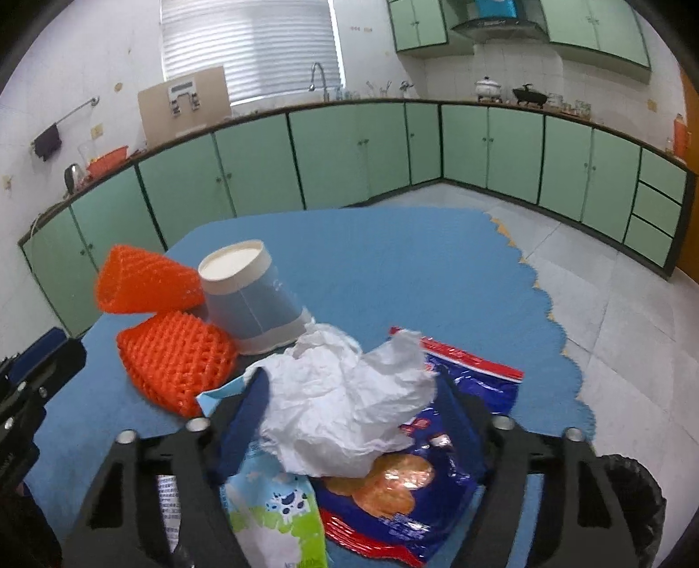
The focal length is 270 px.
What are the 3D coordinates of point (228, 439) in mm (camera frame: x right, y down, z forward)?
(-37, 47, 67)

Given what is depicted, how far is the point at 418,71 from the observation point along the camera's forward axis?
6.941 ft

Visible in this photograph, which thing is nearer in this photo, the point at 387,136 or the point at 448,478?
the point at 448,478

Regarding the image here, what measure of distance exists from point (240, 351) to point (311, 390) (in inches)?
3.81

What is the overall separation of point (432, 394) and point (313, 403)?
50 millimetres

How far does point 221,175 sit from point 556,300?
1.68 meters

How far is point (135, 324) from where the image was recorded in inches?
9.65

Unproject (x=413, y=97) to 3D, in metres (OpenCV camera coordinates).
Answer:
(0.633, -1.891, 2.197)

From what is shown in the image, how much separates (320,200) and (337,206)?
137 mm

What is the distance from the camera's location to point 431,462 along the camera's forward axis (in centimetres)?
10.3

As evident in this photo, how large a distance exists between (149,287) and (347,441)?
7.01 inches

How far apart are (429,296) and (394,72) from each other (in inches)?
107.43

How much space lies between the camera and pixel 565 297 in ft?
2.82

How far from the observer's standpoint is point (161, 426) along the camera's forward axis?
13.7cm

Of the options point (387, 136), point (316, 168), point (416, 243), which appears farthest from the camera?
point (387, 136)

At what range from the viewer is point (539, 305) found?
0.591 feet

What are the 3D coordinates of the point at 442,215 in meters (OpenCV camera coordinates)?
(0.127, -0.094, 0.348)

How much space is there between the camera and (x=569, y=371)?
12.8cm

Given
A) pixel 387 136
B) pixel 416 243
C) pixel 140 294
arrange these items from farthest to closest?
pixel 387 136, pixel 416 243, pixel 140 294

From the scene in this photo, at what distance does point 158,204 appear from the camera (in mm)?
1090

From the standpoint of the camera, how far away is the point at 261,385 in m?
0.10

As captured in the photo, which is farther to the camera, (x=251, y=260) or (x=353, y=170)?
(x=353, y=170)

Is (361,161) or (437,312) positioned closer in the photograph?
(437,312)
